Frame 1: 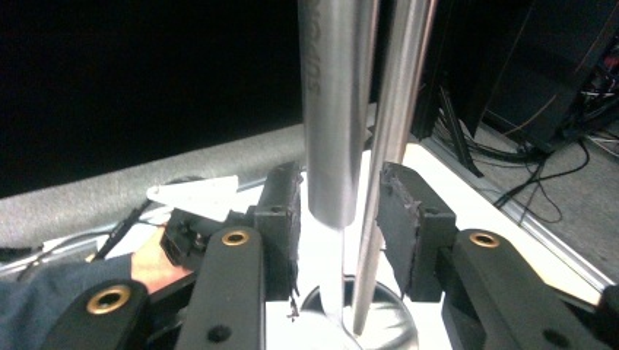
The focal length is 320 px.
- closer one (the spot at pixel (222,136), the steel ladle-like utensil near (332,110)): steel ladle-like utensil near (332,110)
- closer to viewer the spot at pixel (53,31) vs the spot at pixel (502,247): spot at pixel (502,247)
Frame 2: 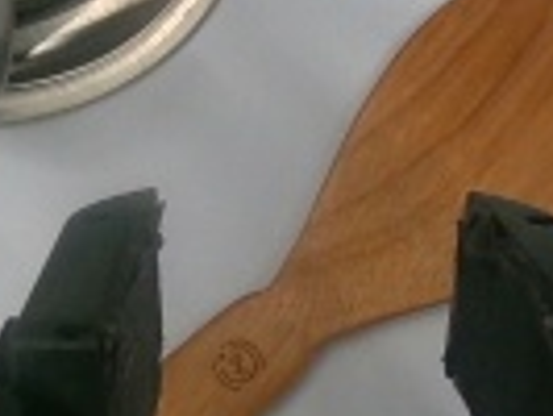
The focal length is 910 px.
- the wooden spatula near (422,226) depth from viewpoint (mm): 236
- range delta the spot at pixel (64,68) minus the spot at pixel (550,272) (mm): 161
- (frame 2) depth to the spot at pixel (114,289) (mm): 85
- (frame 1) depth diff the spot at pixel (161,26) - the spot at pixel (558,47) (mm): -252
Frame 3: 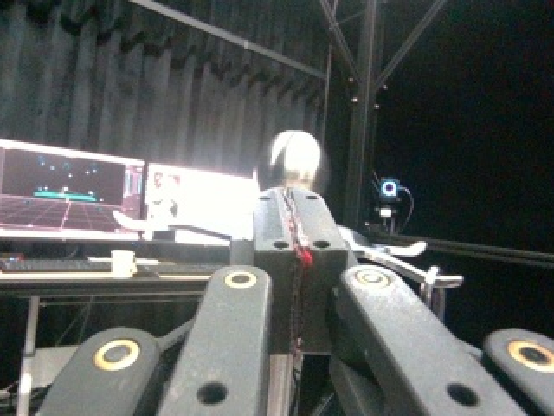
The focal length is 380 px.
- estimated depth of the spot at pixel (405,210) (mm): 1459
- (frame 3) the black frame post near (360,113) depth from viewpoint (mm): 1545
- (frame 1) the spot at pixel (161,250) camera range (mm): 320
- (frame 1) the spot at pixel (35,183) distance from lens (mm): 1130
